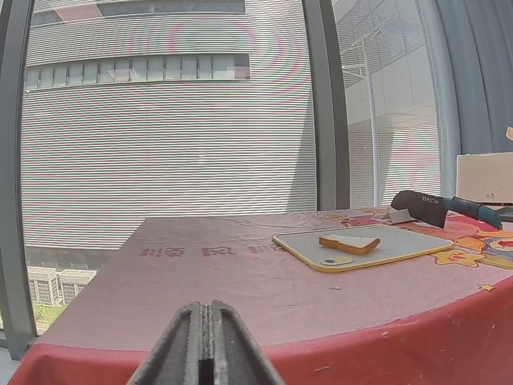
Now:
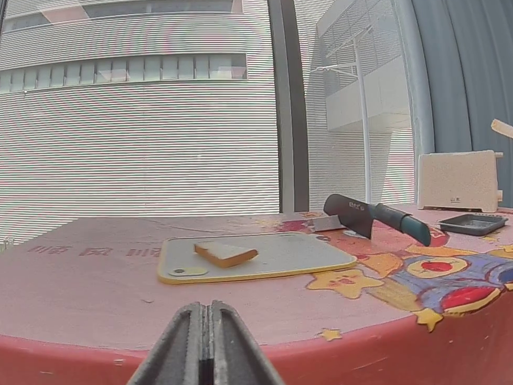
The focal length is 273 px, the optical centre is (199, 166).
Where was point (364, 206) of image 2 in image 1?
[438, 199]
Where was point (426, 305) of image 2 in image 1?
out of view
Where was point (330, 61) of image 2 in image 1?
[361, 64]
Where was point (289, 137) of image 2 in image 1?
[330, 137]
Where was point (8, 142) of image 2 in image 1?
[39, 141]
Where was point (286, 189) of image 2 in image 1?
[326, 187]
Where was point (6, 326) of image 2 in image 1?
[261, 339]
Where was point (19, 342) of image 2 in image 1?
[302, 347]
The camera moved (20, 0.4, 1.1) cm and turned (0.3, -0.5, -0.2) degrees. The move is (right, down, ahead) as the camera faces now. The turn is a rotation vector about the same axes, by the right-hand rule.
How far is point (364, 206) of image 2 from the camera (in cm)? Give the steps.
Same point in image 1: (438, 199)
Lens distortion: too large to triangulate
Depth ≈ 41.6 cm
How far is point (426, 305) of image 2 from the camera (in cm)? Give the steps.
Same point in image 1: out of view, so can't triangulate
Depth ≈ 17.7 cm
